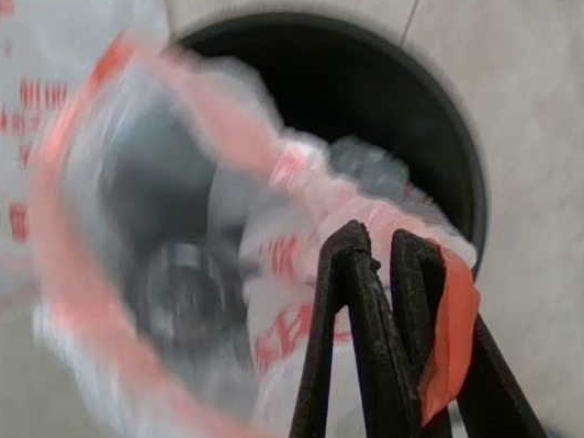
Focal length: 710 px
From the viewpoint of this photo, the bin at <394, 102> is 18.6 inches away.
Measured from the camera, the farther of the spot at <128, 7> and the spot at <468, 170> is the spot at <128, 7>.
From where the picture was taken, the spot at <534, 298> is about 25.8 inches away.
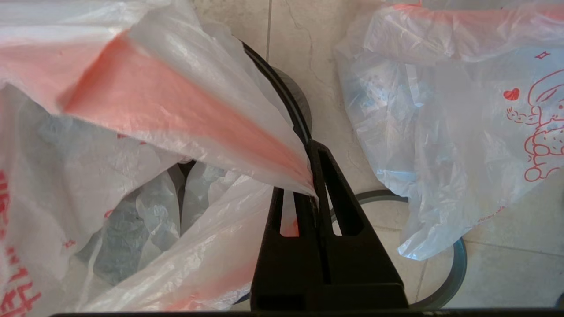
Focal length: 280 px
From the viewpoint of this photo, the spot at <354, 71> is 14.5 inches away.
From where the picture was taken, the spot at <522, 245> is about 17.6 inches away.
